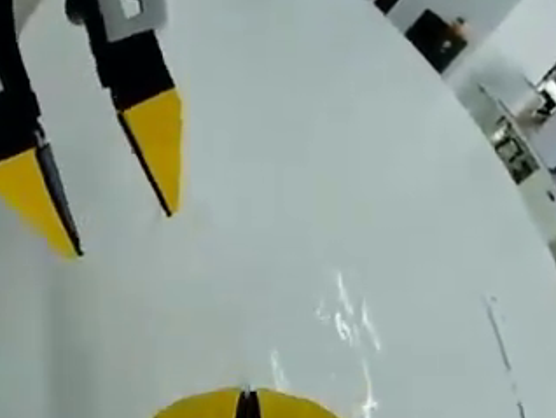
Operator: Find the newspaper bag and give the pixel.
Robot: I can't see the newspaper bag here.
